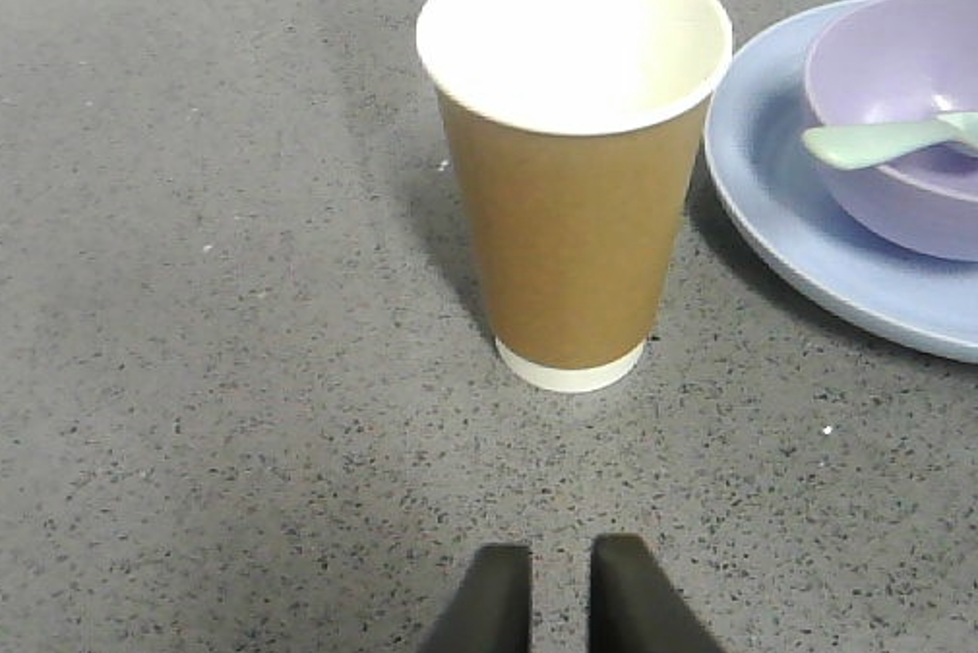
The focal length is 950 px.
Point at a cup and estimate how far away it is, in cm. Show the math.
Location: (578, 55)
Opposite edges: (461, 193), (699, 131)
Size in the image = √((699 − 461)² + (193 − 131)²) = 246 px
True size ≈ 7.3 cm
Depth = focal length × true size ÷ size in the image = 950 × 7.3 ÷ 246 = 28.2 cm
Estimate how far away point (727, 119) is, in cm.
41.0
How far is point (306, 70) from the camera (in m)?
0.485
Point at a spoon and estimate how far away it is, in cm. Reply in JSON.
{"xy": [977, 132], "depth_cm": 40.5}
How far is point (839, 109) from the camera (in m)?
0.402
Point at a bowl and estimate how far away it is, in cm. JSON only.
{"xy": [920, 53], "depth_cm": 41.6}
